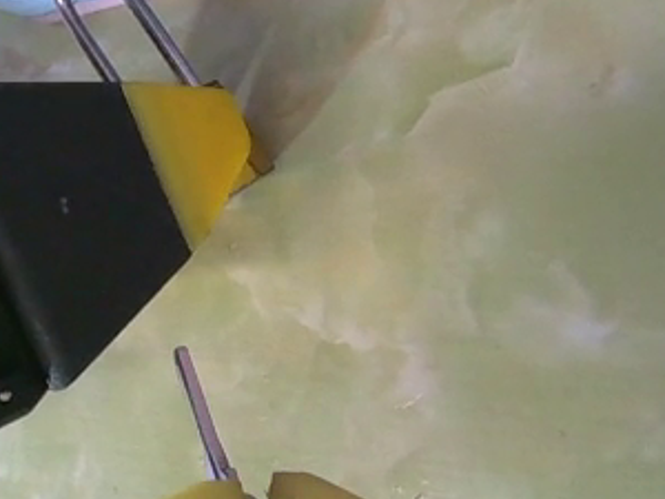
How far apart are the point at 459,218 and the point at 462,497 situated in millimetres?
54

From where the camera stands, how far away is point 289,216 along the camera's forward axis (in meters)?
0.206

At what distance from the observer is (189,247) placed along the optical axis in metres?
0.174

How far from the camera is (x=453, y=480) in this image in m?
0.174

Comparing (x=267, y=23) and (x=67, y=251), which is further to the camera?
(x=267, y=23)

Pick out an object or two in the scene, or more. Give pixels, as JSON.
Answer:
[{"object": "slim grey key", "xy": [205, 413]}]

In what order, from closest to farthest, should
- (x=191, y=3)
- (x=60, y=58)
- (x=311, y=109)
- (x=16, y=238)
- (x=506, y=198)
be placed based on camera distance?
1. (x=16, y=238)
2. (x=506, y=198)
3. (x=311, y=109)
4. (x=191, y=3)
5. (x=60, y=58)

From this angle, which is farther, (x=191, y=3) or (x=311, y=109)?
(x=191, y=3)

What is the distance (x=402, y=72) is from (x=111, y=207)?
7.0cm

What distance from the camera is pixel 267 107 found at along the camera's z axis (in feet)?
0.701

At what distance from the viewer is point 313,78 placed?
20.5cm

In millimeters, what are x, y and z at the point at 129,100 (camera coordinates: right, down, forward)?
(-40, -30, 168)

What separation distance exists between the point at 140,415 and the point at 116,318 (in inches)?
3.24

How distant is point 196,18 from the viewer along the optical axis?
0.234m

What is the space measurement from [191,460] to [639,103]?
0.136 m

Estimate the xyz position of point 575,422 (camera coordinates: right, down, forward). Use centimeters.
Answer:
(4.2, 3.0, 15.9)

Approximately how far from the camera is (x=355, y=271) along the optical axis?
0.192m

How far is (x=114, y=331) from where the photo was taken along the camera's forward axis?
16.0 centimetres
